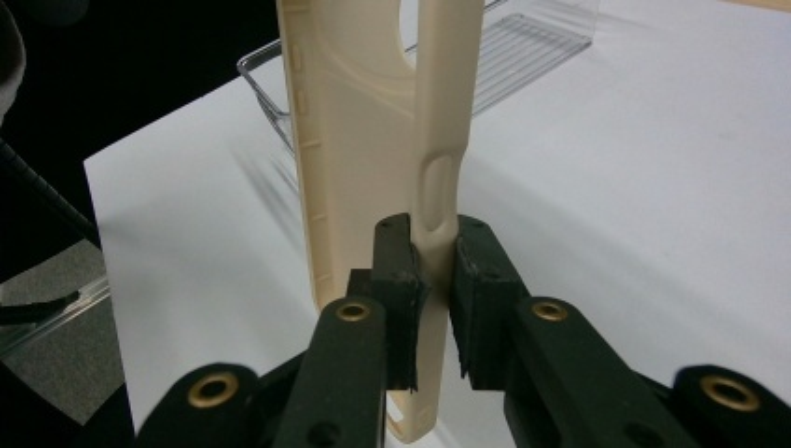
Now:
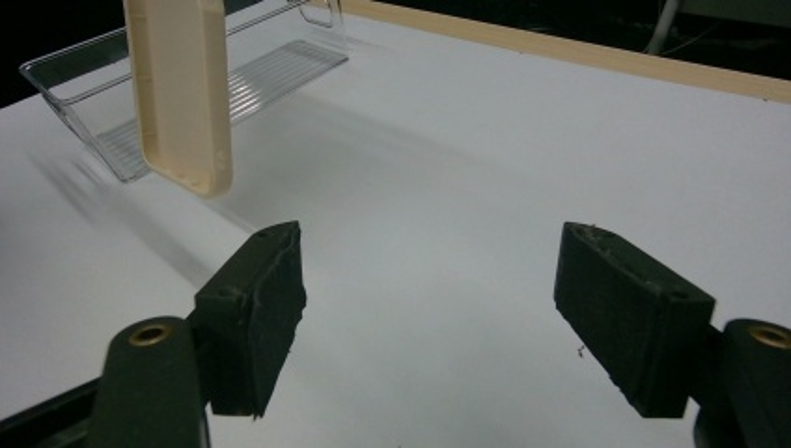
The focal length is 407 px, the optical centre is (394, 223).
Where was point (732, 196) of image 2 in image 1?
out of view
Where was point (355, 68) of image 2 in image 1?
[601, 55]
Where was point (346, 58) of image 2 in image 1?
[589, 42]
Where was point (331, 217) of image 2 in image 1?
[613, 305]
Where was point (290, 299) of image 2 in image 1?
on the gripper
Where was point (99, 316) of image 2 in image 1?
hidden
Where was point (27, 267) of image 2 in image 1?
[236, 299]
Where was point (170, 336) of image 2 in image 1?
on the gripper
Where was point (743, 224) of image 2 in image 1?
out of view
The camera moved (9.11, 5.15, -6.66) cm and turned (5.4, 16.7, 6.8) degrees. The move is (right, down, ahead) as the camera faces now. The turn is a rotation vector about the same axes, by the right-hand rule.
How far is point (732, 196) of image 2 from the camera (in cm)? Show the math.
Match in image 1: out of view, so can't triangulate
Depth: about 24.8 cm
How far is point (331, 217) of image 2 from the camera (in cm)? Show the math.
Match in image 1: (613, 305)
Lens distortion: small
Without the rotation = (613, 305) rotated by (-5.4, -16.7, -6.8) degrees = (490, 317)
Shift in x = 490 - 331 = 159 px
Pixels from centre = 490 - 394 = 96 px
Depth = (focal length * move right - pixels from centre * move ahead) / shift = (407 * 9.11 - 96 * (-6.66)) / 159 = (3707.77 - (-639.36)) / 159 = 4347.13 / 159 = 27.3 cm
